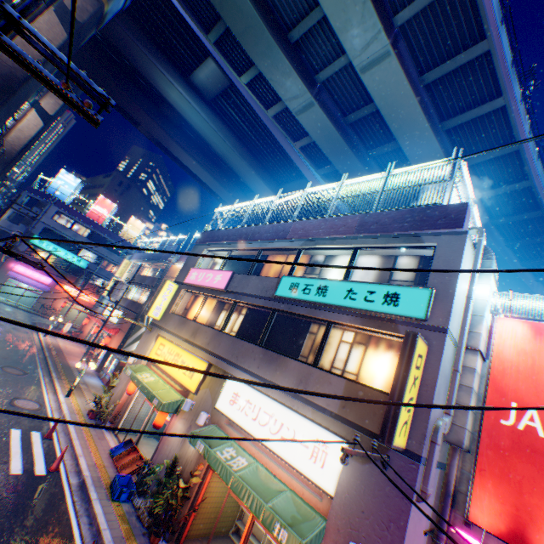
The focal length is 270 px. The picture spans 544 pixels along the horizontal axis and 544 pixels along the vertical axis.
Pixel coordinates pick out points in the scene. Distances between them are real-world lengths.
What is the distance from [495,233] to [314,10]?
22449 mm

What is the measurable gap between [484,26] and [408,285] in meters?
14.7

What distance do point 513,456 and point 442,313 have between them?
3.40 metres

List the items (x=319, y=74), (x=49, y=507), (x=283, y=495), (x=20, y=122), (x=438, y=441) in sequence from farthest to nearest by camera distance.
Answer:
(x=20, y=122) → (x=319, y=74) → (x=49, y=507) → (x=283, y=495) → (x=438, y=441)

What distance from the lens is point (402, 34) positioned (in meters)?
14.8

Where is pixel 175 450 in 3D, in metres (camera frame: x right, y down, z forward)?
(-3.88, 7.17, 10.95)

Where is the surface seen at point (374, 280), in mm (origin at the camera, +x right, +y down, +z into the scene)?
(3604, 284, 9570)

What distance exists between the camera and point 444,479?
658 cm

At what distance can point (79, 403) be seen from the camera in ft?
52.5

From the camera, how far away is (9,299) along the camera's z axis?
3969 cm

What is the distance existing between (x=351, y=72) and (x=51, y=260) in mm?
46571

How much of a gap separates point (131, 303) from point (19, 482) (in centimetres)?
2171

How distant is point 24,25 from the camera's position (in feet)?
13.9

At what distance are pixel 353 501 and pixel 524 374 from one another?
5.19 meters

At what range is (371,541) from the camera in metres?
5.72

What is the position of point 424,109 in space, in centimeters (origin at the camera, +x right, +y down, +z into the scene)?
(929, -991, 1656)

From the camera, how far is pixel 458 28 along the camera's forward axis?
13805 mm

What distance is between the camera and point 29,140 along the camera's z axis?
25.0 metres

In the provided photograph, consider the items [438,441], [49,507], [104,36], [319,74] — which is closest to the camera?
[438,441]

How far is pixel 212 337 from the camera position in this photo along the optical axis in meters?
12.7

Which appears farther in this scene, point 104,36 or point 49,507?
point 104,36

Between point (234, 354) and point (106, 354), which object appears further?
point (106, 354)

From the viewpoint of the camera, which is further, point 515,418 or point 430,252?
point 430,252
